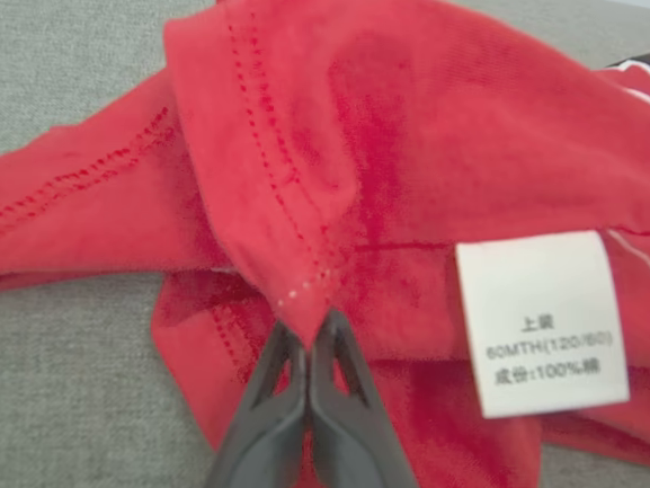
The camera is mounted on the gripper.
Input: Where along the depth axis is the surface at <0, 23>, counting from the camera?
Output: 166 millimetres
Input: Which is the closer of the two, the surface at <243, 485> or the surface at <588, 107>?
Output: The surface at <243, 485>
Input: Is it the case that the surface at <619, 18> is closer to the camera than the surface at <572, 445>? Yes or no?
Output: No
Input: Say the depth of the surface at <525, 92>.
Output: 118 millimetres
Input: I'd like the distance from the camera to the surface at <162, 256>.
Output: 106 millimetres
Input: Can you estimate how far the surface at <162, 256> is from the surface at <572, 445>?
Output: 97 millimetres
